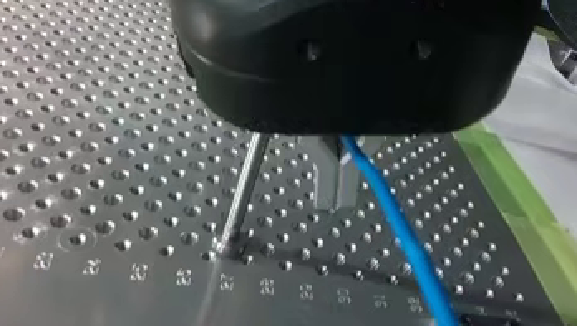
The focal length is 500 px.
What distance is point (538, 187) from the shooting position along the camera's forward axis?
40.1 cm

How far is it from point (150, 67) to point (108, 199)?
0.15 metres

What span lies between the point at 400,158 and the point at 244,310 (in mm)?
194

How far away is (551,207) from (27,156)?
357mm

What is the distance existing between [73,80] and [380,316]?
0.24 m

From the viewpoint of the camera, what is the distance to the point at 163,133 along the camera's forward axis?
0.32 m

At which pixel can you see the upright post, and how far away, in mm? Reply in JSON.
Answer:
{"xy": [241, 196], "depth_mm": 235}

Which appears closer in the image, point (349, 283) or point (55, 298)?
point (55, 298)

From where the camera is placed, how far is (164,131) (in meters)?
0.32

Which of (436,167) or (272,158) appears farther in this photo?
(436,167)

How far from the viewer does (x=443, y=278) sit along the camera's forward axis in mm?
283

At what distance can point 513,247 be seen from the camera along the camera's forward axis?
0.33 metres

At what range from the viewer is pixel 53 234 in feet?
0.77

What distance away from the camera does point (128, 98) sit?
0.34 m

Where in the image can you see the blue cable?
(408, 239)

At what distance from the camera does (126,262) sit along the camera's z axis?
23.2 cm

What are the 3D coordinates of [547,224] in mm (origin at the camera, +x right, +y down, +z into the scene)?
(187, 44, 361)

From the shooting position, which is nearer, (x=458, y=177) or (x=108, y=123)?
(x=108, y=123)

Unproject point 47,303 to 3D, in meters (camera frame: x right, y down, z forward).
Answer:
(-0.097, 0.057, 0.205)
